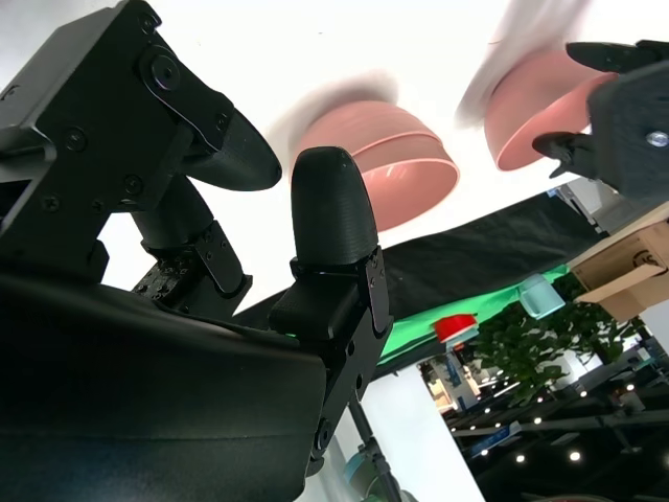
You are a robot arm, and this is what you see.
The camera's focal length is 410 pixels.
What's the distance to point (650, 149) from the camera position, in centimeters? 21.3 cm.
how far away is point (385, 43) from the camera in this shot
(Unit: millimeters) 268 mm.
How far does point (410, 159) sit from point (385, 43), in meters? 0.079 m.
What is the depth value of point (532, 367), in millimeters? 3474 mm.
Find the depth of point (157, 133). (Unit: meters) 0.077 m.
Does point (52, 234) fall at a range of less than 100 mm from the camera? Yes.
